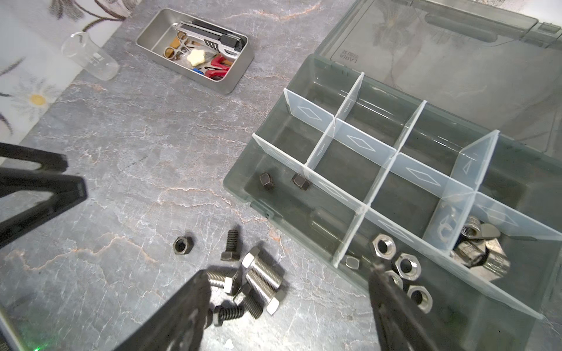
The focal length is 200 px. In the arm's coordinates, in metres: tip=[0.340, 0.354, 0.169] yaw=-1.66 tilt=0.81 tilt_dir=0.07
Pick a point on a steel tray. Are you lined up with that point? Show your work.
Steel tray: at (229, 84)
Going straight down, the gripper lands at: (307, 260)
Error right in the image ≈ -0.114 m
Error up in the image ≈ 0.237 m
Image right, in the arm's axes = (cos(yaw), sin(yaw)) = (cos(-1.66), sin(-1.66)) = (-0.089, -0.996)
Image up, in the arm's axes = (-sin(yaw), cos(yaw)) = (0.996, -0.089)
Move = error right * image right + error up * image up = -0.114 * (-0.089, -0.996) + 0.237 * (0.996, -0.089) = (0.246, 0.092) m
Target = tip + move = (0.340, 0.354) + (0.246, 0.092) = (0.586, 0.446) m
Length of the move = sqrt(0.246^2 + 0.092^2) = 0.263 m
Lined up (within 0.02 m)? 0.263 >= 0.02, so no
